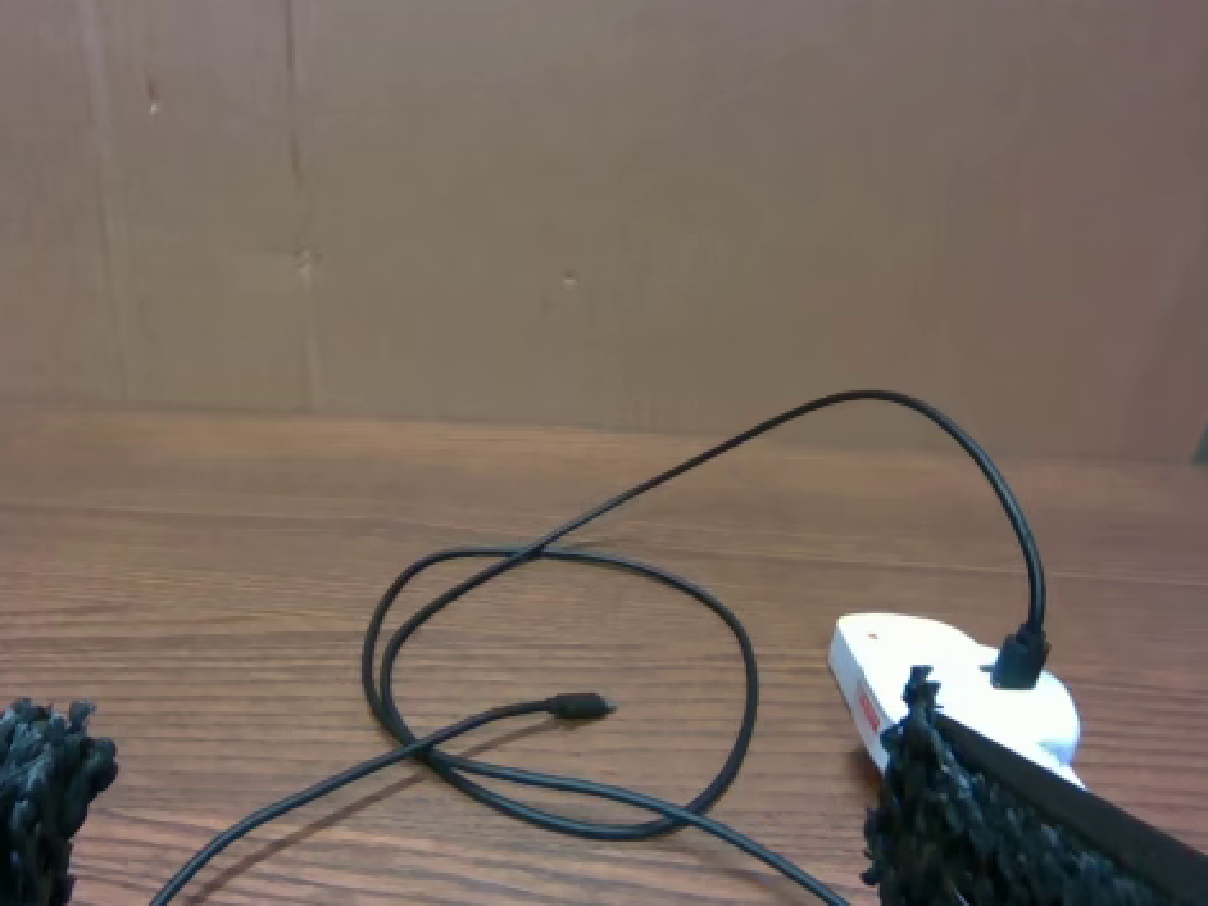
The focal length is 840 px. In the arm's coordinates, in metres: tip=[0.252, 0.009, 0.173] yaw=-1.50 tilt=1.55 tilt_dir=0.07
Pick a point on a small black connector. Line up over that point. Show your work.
Small black connector: at (1024, 650)
Going straight down, the gripper lands: below the picture
Error right in the picture ~ 0.189 m
Error up in the picture ~ 0.162 m
Picture right, in the arm's axes = (cos(yaw), sin(yaw)) = (cos(-1.50), sin(-1.50)) = (0.071, -0.997)
Picture up, in the arm's axes = (-sin(yaw), cos(yaw)) = (0.997, 0.071)
Move = error right * picture right + error up * picture up = 0.189 * (0.071, -0.997) + 0.162 * (0.997, 0.071) = (0.175, -0.177) m
Goal = tip + move = (0.252, 0.009) + (0.175, -0.177) = (0.427, -0.168) m
Length of the move = sqrt(0.175**2 + (-0.177)**2) = 0.249 m
Lined up before moving (within 0.02 m)? 0.249 >= 0.02, so no
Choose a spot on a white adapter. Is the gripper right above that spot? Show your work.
White adapter: at (888, 642)
Going straight down, the gripper lands: below the picture
Error right in the picture ~ 0.177 m
Error up in the picture ~ 0.221 m
Picture right, in the arm's axes = (cos(yaw), sin(yaw)) = (cos(-1.50), sin(-1.50)) = (0.071, -0.997)
Picture up, in the arm's axes = (-sin(yaw), cos(yaw)) = (0.997, 0.071)
Move = error right * picture right + error up * picture up = 0.177 * (0.071, -0.997) + 0.221 * (0.997, 0.071) = (0.233, -0.161) m
Goal = tip + move = (0.252, 0.009) + (0.233, -0.161) = (0.485, -0.152) m
Length of the move = sqrt(0.233**2 + (-0.161)**2) = 0.283 m
Lined up (within 0.02 m)? 0.283 >= 0.02, so no
